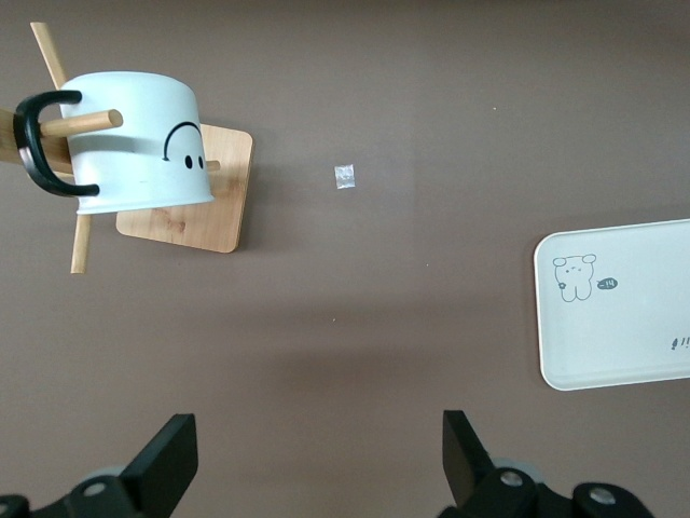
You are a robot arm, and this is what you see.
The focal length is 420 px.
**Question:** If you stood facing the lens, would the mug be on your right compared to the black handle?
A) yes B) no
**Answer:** B

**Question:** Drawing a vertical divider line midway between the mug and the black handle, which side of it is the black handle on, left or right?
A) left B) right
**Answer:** A

